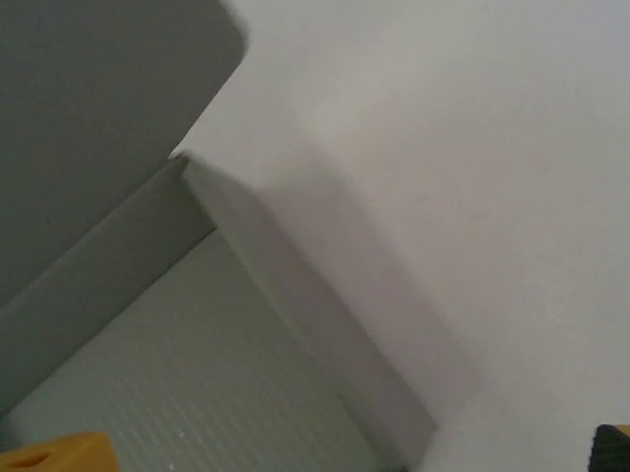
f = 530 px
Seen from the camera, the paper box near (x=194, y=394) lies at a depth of 180 mm.
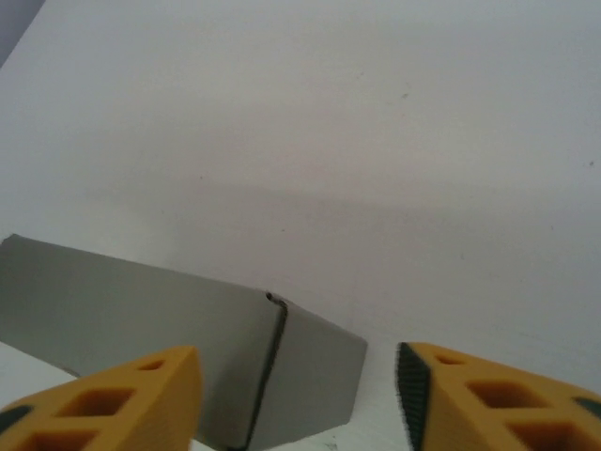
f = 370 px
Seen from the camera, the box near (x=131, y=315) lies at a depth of 126 mm.
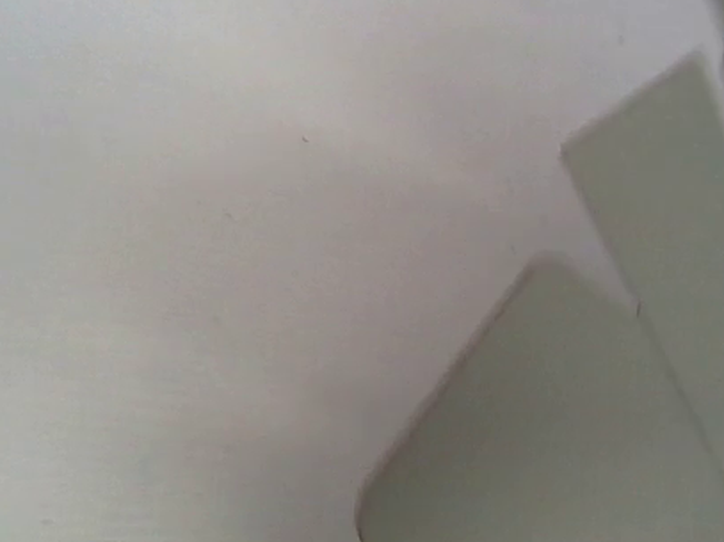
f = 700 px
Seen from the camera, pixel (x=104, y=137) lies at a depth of 229 mm.
